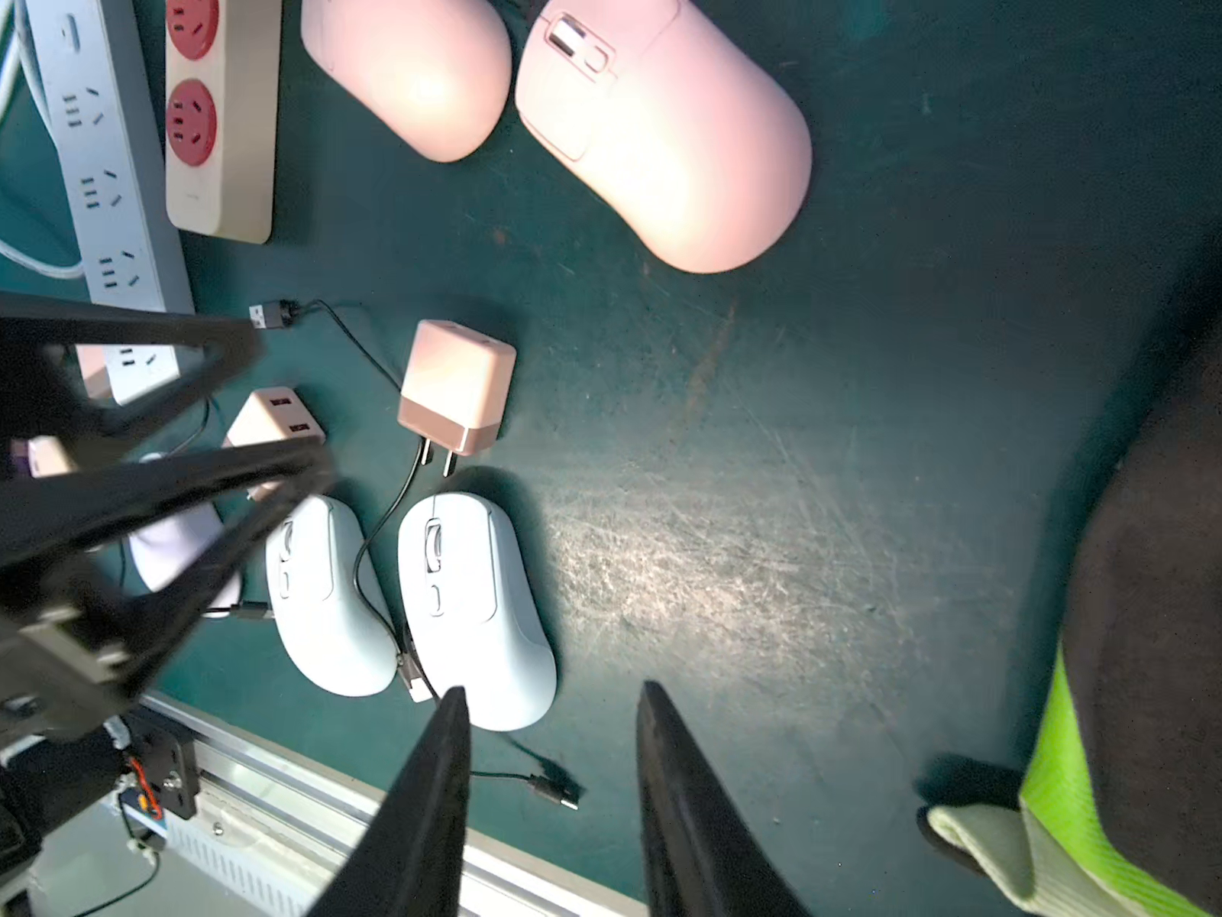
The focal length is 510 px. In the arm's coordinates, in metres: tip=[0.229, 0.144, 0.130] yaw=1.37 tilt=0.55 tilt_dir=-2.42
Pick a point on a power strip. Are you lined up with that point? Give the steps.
Power strip: pixel (224, 36)
Going straight down, the gripper lands at: (693, 532)
Offset right in the image ≈ -0.217 m
Offset up in the image ≈ 0.201 m
Image right, in the arm's axes = (cos(yaw), sin(yaw)) = (cos(1.37), sin(1.37)) = (0.199, 0.980)
Image up, in the arm's axes = (-sin(yaw), cos(yaw)) = (-0.980, 0.199)
Move = offset right * image right + offset up * image up = -0.217 * (0.199, 0.980) + 0.201 * (-0.980, 0.199) = (-0.240, -0.173) m
Target = tip + move = (0.229, 0.144) + (-0.240, -0.173) = (-0.011, -0.029) m
Distance to move = sqrt((-0.240)^2 + (-0.173)^2) = 0.296 m
Lined up (within 0.02 m)? 0.296 >= 0.02, so no
